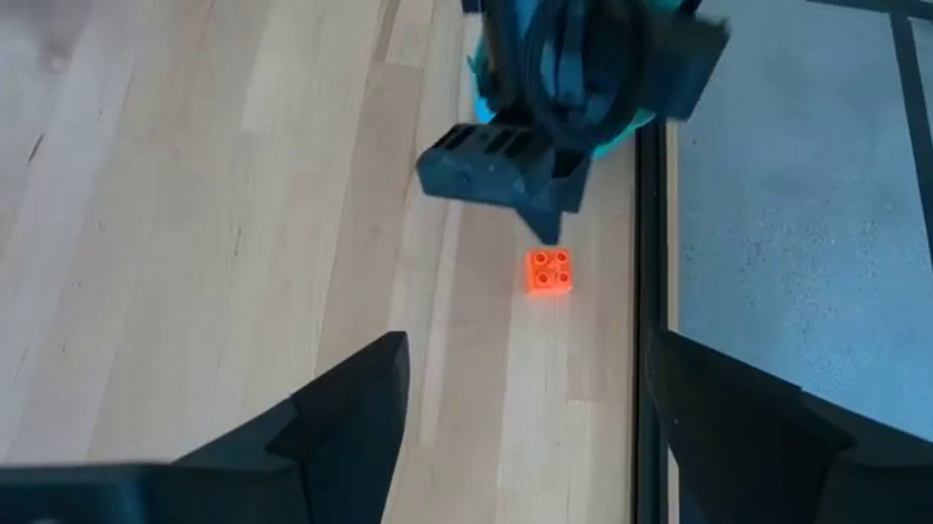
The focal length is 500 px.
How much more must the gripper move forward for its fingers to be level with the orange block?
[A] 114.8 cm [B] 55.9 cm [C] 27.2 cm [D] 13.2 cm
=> C
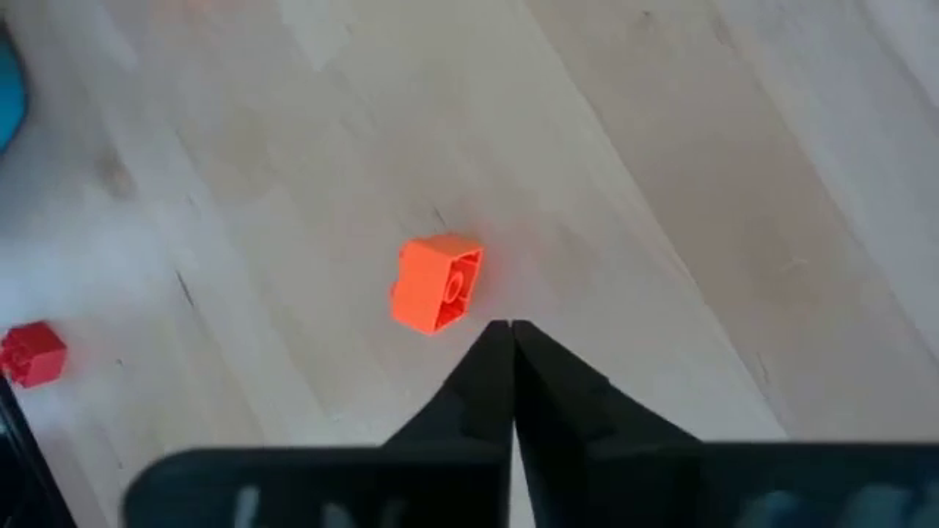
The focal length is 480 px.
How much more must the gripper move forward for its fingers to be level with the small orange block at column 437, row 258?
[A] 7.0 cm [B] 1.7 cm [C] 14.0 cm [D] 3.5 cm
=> A
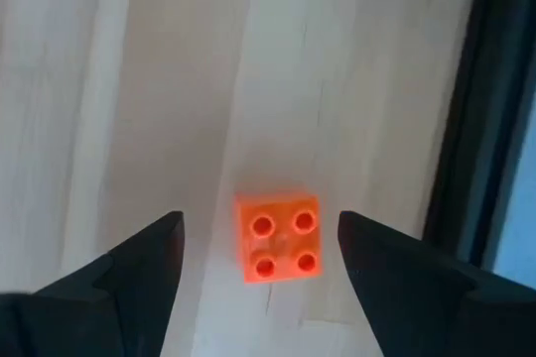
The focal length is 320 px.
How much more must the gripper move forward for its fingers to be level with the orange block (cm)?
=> 1.3 cm
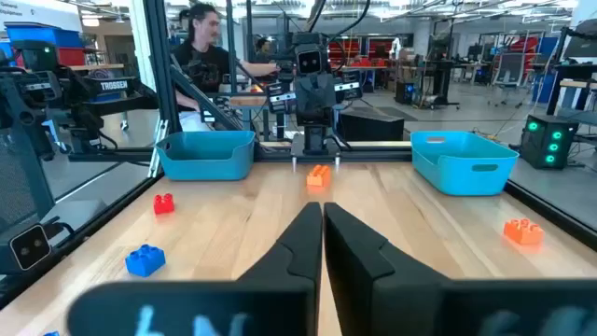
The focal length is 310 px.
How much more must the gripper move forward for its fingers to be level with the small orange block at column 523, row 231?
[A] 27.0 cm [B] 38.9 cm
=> A
